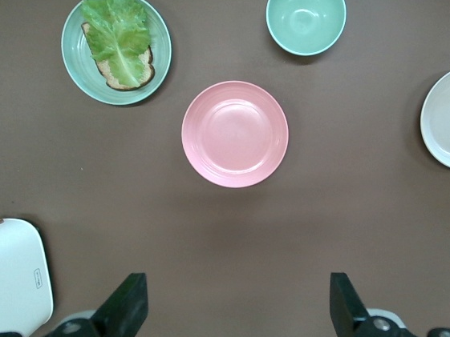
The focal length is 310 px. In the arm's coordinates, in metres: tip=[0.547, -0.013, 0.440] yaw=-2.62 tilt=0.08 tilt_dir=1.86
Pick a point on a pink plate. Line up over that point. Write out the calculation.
Pink plate: at (234, 134)
Spot straight below the gripper: (258, 157)
Error right in the picture ≈ -0.045 m
Error up in the picture ≈ 0.044 m
Picture right, in the arm's axes = (cos(yaw), sin(yaw)) = (cos(-2.62), sin(-2.62)) = (-0.867, -0.498)
Picture up, in the arm's axes = (-sin(yaw), cos(yaw)) = (0.498, -0.867)
Move = error right × picture right + error up × picture up = -0.045 × (-0.867, -0.498) + 0.044 × (0.498, -0.867) = (0.061, -0.016) m
Goal = tip + move = (0.547, -0.013) + (0.061, -0.016) = (0.608, -0.029) m
Distance to move = √(0.061² + (-0.016)²) = 0.063 m
Lined up to begin with (within 0.02 m)? 0.063 ≥ 0.02, so no
